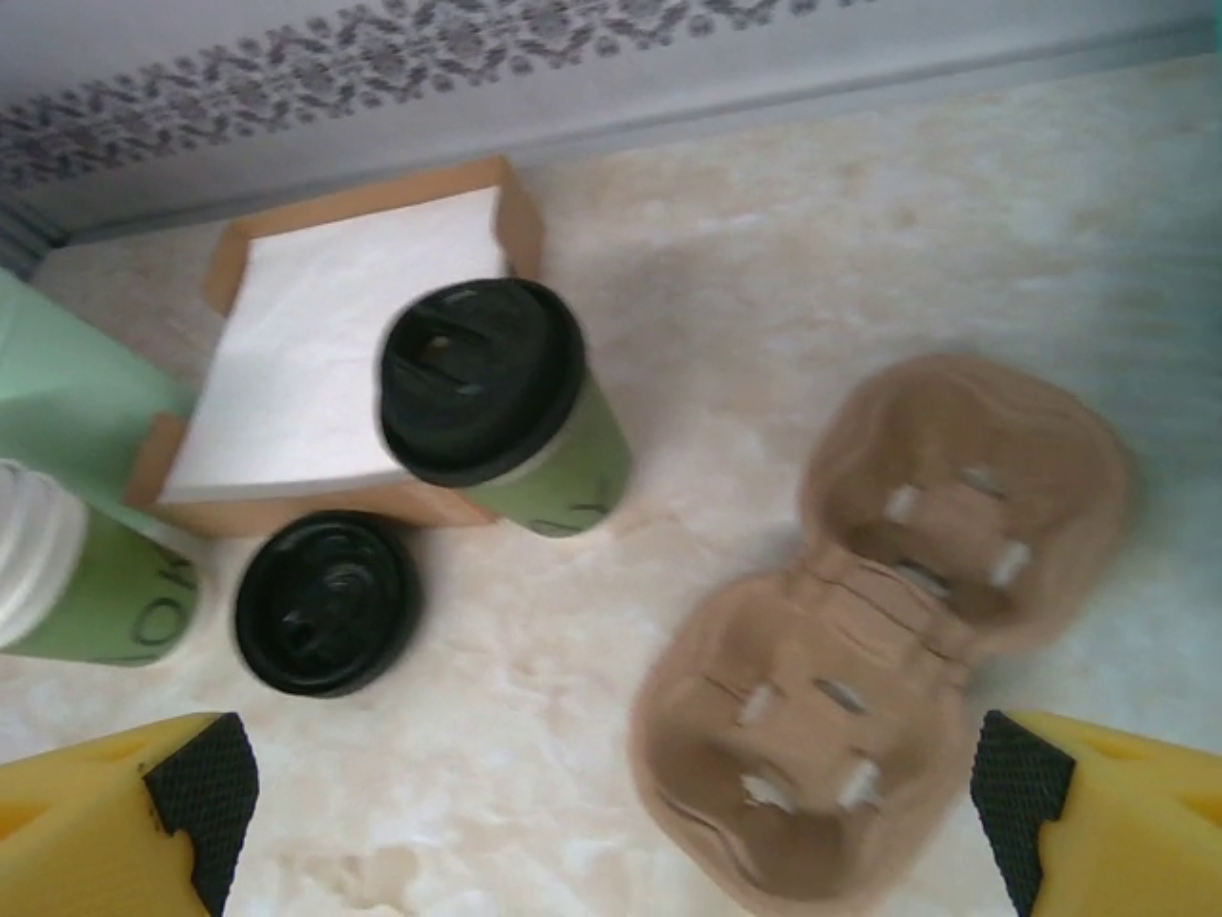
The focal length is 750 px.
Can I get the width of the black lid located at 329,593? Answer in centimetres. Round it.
9 cm
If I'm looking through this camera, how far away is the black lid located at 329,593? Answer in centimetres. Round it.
38 cm
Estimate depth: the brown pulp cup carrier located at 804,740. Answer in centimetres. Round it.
29 cm
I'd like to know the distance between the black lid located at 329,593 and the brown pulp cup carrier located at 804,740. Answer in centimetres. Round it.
24 cm
